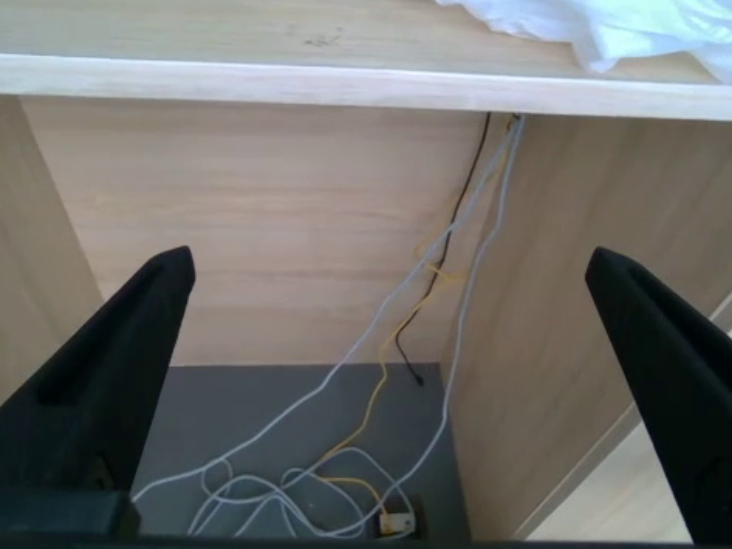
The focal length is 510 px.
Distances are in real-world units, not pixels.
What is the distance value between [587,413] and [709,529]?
0.57m

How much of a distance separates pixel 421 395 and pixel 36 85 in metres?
1.02

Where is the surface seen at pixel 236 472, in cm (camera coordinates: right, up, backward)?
(-26.8, -40.6, -102.4)

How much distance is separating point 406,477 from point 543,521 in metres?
0.38

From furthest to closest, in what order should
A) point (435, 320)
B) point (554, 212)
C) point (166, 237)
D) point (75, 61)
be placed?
point (435, 320) → point (166, 237) → point (554, 212) → point (75, 61)

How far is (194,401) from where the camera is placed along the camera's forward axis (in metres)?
1.10

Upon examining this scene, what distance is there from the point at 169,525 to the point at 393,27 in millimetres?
1002

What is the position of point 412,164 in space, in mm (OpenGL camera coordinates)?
(70, 171, -817)

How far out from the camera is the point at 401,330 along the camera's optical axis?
1.12 meters

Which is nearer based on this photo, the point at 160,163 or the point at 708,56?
the point at 708,56

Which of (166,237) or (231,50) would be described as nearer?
(231,50)

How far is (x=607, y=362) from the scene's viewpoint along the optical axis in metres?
0.57

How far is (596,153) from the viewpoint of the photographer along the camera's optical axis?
1.905 feet

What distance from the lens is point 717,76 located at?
0.894 ft

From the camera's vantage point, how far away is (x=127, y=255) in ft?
2.97

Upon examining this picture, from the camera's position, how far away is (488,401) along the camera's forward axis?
91.2 centimetres

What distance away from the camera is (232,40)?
0.792 ft

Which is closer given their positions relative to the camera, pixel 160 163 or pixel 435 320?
pixel 160 163

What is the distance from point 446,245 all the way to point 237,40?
736 millimetres

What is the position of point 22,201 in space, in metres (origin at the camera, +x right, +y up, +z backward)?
(-0.482, 0.101, -0.702)

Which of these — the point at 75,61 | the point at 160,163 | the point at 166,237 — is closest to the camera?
the point at 75,61

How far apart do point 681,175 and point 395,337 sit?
0.75 m

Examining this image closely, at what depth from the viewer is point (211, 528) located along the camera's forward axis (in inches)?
37.76
